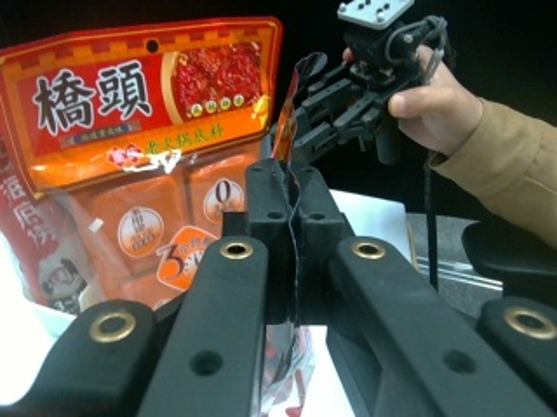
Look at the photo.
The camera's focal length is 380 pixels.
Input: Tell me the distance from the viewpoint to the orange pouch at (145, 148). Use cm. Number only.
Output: 24.3
